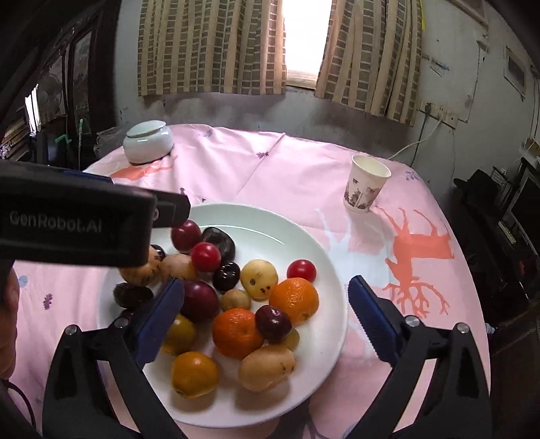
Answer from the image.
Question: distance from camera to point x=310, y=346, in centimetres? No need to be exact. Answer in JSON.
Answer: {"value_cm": 16}

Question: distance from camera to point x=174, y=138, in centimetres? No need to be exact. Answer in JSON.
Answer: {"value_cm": 54}

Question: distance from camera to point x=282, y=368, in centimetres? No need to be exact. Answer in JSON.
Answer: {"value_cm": 12}

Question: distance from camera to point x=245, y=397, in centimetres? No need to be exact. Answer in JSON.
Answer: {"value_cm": 13}

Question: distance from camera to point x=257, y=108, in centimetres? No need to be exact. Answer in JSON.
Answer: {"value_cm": 97}

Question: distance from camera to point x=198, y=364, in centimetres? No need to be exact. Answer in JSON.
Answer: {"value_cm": 12}

